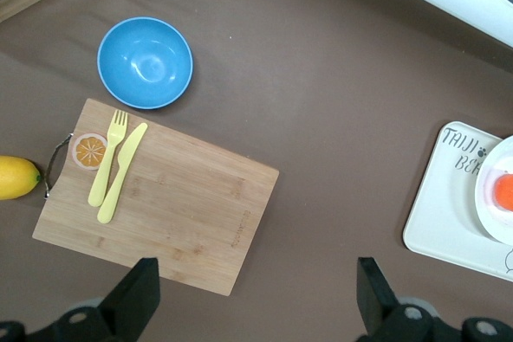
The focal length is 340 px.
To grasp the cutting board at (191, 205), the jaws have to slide left.
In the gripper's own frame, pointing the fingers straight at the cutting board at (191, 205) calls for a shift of 13.9 cm to the left and 8.7 cm down.
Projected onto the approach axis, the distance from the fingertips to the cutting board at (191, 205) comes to 39.4 cm.
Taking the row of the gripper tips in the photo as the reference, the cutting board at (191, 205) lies above it.
